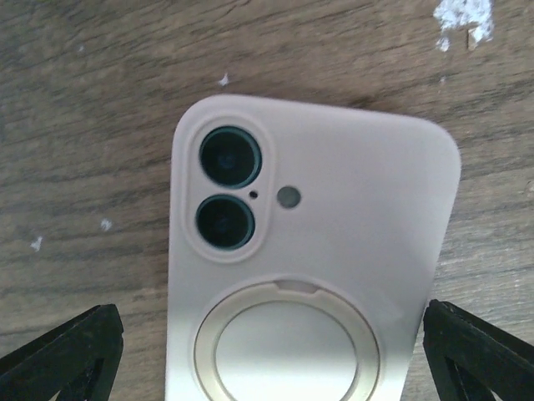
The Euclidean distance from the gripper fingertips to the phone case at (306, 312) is 1.0 centimetres.
